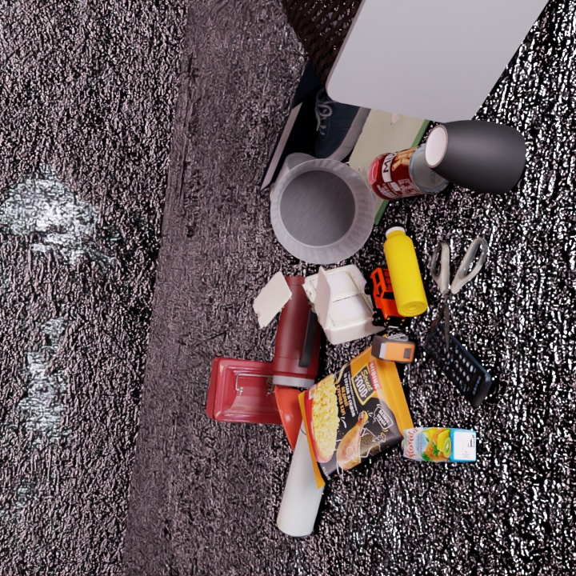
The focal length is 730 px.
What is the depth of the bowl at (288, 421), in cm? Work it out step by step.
Edges: (288, 387), (291, 448)
Actual size across the line of sight ≈ 11.0 cm
Apparent size = √((291 - 288)² + (448 - 387)²) = 61 px
Depth = focal length · actual size / apparent size = 730 · 11.0 / 61 = 131.6 cm
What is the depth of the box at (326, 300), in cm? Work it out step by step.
Edges: (254, 311), (371, 299)
Actual size across the line of sight ≈ 18.1 cm
Apparent size = √((371 - 254)² + (311 - 299)²) = 118 px
Depth = focal length · actual size / apparent size = 730 · 18.1 / 118 = 112.0 cm
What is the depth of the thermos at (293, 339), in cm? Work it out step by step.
Edges: (303, 277), (289, 386)
Actual size across the line of sight ≈ 20.2 cm
Apparent size = √((303 - 289)² + (386 - 277)²) = 110 px
Depth = focal length · actual size / apparent size = 730 · 20.2 / 110 = 134.1 cm
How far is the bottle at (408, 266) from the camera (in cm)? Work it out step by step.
Edges: (393, 226), (414, 317)
Actual size across the line of sight ≈ 13.4 cm
Apparent size = √((414 - 393)² + (317 - 226)²) = 93 px
Depth = focal length · actual size / apparent size = 730 · 13.4 / 93 = 105.2 cm
